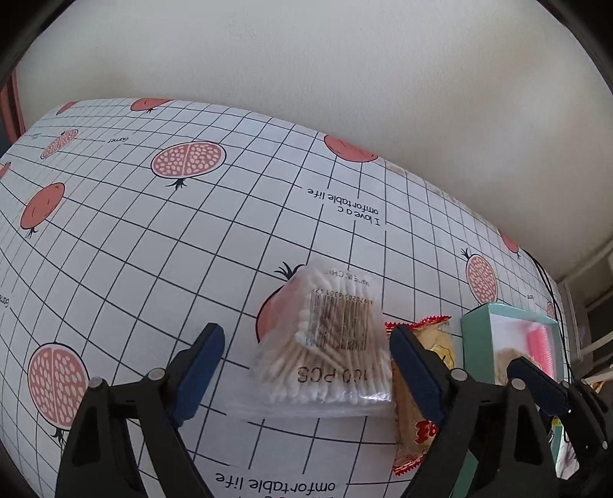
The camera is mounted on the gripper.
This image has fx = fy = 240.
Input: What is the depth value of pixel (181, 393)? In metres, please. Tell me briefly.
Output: The camera is separated from pixel (181, 393) by 0.060 metres.
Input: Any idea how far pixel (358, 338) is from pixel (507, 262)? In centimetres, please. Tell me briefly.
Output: Going straight from pixel (358, 338) to pixel (507, 262) covers 29.3 centimetres.
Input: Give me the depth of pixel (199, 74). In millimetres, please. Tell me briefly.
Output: Pixel (199, 74) appears at a camera distance of 245 millimetres.
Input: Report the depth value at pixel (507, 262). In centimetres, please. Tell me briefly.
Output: Relative to the camera, pixel (507, 262) sits at a depth of 24.0 centimetres.
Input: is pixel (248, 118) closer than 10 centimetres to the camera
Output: no
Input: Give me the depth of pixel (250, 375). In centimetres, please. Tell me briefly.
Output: From where the picture was taken, pixel (250, 375) is about 11.3 centimetres away.
